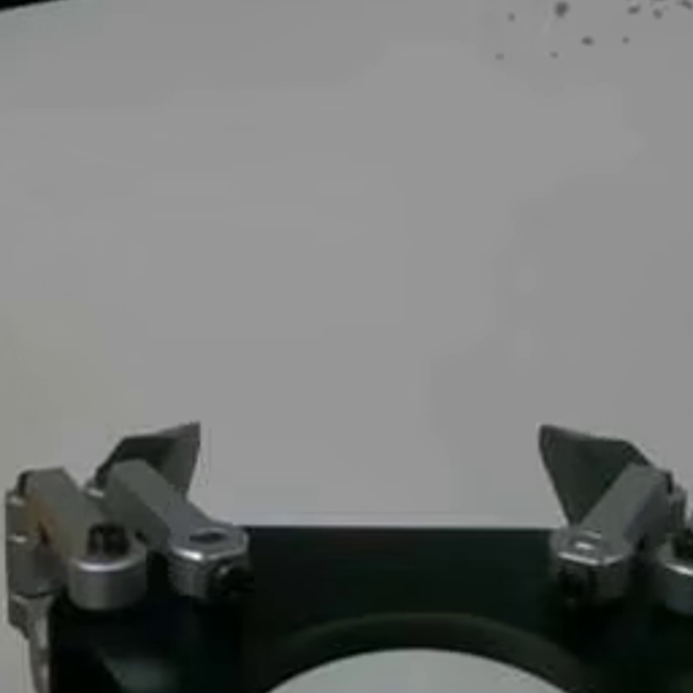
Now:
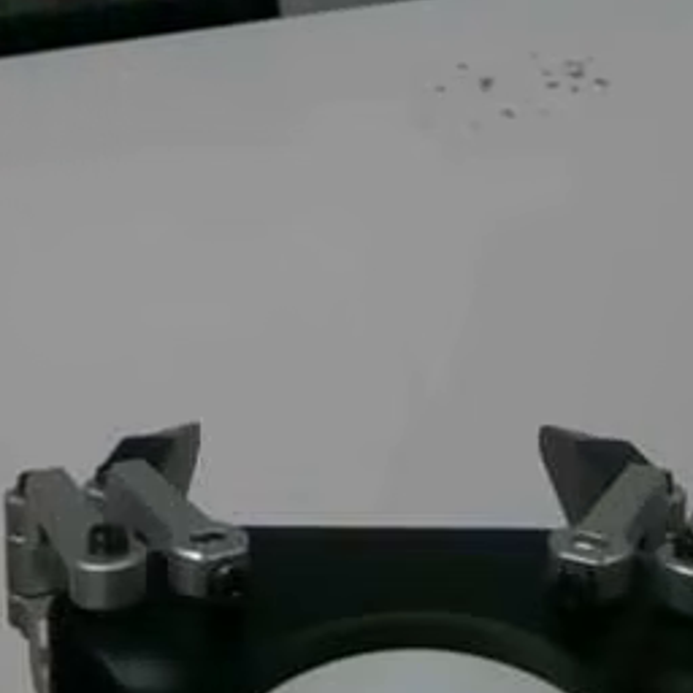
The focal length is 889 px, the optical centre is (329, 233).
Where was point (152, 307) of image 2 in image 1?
[208, 257]
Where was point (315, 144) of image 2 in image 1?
[374, 82]
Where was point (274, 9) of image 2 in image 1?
out of view
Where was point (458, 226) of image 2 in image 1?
[528, 166]
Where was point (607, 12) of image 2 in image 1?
out of view
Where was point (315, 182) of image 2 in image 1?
[374, 122]
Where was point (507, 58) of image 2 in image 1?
out of view
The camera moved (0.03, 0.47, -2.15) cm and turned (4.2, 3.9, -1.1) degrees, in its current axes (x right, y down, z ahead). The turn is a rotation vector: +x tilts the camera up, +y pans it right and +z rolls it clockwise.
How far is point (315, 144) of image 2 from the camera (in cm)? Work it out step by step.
Match in image 1: (374, 82)
Lens distortion: small
With the camera's turn undone = (374, 82) rotated by (-4.2, -3.9, 1.1) degrees = (316, 149)
Disparity in y = 149 - 144 = 5 px, too small to triangulate
Depth ~ 54.1 cm
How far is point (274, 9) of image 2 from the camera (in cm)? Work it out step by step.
Match in image 1: out of view, so can't triangulate
Depth ~ 179.6 cm
